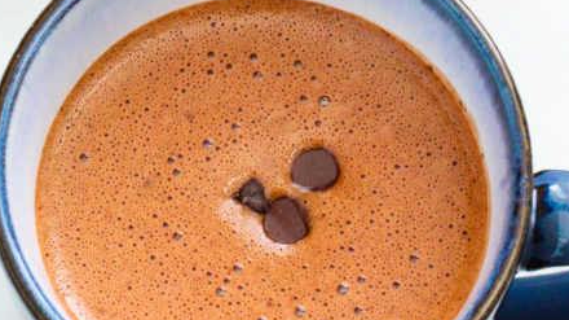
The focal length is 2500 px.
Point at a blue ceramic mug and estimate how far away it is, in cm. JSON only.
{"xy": [525, 209], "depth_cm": 41.6}
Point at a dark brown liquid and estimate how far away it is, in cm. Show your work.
Position in the image: (219, 250)
Edges: (40, 189), (485, 214)
Apparent size = sqrt((485 - 40)^2 + (214 - 189)^2) = 446 px
Actual size ≈ 8.0 cm
Depth = focal length * actual size / apparent size = 2500 * 8.0 / 446 = 44.8 cm
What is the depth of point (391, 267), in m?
0.445
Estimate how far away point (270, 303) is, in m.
0.442
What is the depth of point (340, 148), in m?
0.454
